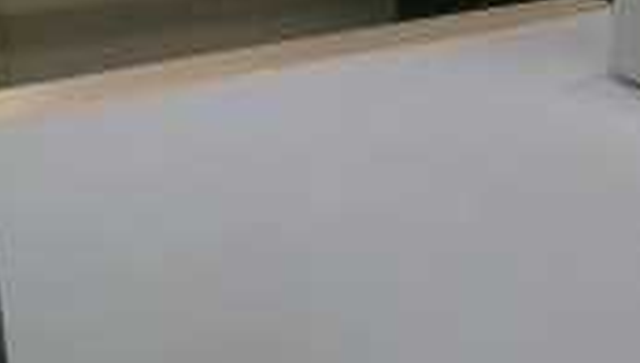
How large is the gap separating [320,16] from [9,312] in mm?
1677

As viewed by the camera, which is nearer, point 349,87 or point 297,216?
point 297,216

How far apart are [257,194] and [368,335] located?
10.3 centimetres

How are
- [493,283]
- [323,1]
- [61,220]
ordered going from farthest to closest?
1. [323,1]
2. [61,220]
3. [493,283]

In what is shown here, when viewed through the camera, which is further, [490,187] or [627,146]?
[627,146]

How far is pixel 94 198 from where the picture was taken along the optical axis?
33.7cm

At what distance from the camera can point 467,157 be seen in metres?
0.391

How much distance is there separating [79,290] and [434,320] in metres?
0.125

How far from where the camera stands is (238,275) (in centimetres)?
29.3

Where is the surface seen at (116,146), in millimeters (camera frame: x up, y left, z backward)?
(17, 98, -383)

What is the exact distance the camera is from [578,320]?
27.9cm

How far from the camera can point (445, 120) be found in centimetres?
42.9

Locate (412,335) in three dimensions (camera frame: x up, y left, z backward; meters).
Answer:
(-0.052, -0.031, -0.268)

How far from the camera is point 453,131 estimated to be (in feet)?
1.366

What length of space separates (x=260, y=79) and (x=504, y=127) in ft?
0.461

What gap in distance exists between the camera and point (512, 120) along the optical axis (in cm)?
43.3

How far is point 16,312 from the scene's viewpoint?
0.267 meters

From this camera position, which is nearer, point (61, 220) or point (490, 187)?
point (61, 220)

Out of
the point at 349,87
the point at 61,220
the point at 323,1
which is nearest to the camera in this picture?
the point at 61,220

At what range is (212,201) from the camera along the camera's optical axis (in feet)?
1.116

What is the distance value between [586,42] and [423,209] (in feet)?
0.899

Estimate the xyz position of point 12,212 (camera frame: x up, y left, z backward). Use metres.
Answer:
(-0.013, 0.125, -0.323)

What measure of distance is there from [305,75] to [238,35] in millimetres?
1338
